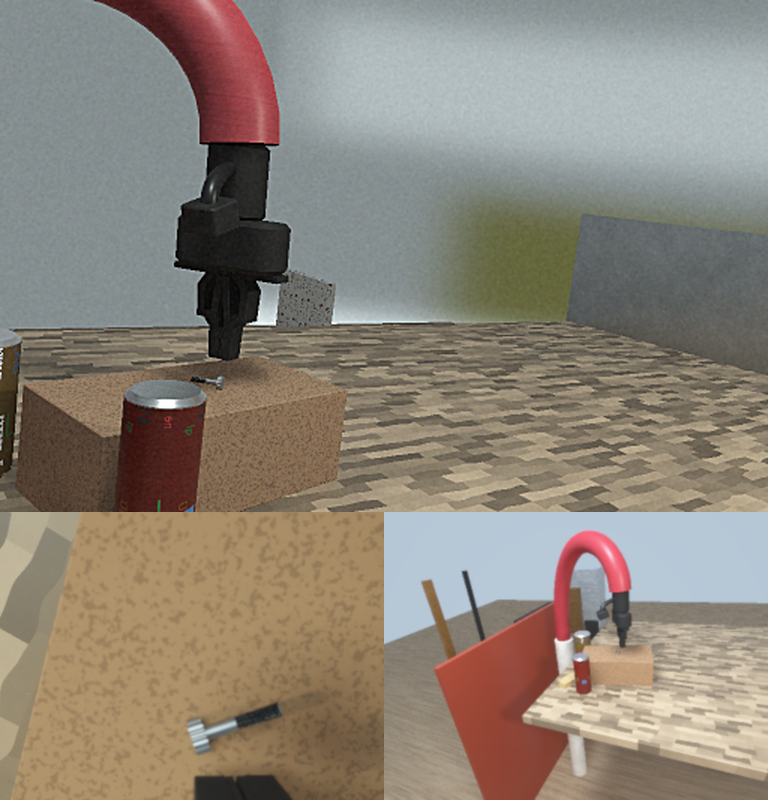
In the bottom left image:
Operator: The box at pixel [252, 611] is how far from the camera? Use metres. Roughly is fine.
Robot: 0.14m.
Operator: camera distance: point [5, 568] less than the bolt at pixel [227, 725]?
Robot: No.
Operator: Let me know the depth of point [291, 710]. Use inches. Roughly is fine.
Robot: 6in.
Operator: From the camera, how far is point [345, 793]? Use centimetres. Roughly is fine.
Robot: 16cm.
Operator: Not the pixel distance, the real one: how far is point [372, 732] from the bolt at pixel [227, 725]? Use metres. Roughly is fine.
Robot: 0.05m.
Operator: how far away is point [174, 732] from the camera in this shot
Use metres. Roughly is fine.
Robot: 0.15m.
